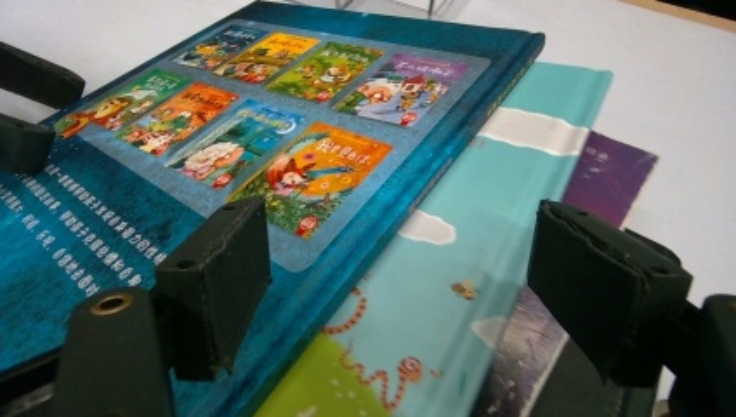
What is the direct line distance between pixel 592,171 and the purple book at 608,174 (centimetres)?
About 0.7 centimetres, straight-line.

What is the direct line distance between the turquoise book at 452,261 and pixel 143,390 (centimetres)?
About 8.9 centimetres, straight-line.

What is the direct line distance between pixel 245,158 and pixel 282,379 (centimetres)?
About 10.1 centimetres, straight-line.

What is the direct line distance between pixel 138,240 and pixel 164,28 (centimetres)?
About 24.1 centimetres, straight-line.

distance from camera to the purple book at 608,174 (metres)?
Estimated at 0.168 metres.

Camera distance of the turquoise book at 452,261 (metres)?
Close to 0.117 metres.

